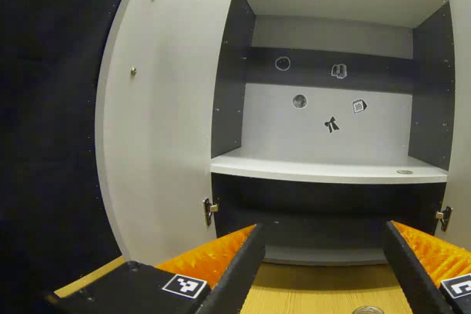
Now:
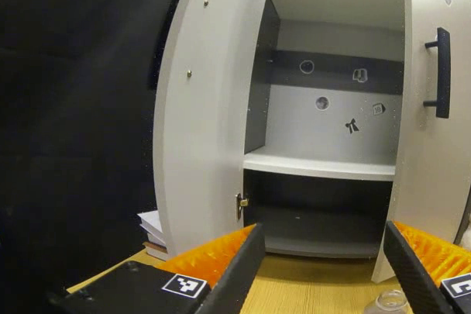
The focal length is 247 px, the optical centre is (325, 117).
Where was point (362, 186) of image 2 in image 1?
[343, 190]
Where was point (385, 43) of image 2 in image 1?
[365, 36]
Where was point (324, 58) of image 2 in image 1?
[301, 54]
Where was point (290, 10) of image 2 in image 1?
[264, 4]
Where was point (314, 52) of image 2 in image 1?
[290, 48]
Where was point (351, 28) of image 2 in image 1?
[329, 22]
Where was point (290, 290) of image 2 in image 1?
[270, 298]
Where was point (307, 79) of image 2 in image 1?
[284, 76]
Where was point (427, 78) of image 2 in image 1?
moved
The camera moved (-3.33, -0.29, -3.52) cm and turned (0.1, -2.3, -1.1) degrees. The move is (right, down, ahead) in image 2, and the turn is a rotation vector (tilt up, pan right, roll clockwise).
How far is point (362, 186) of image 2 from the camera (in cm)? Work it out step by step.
Same point in image 1: (343, 190)
Lens distortion: too large to triangulate
Estimated depth ≈ 70.2 cm
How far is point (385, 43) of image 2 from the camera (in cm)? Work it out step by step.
Same point in image 1: (365, 36)
Lens distortion: too large to triangulate
Estimated depth ≈ 69.3 cm
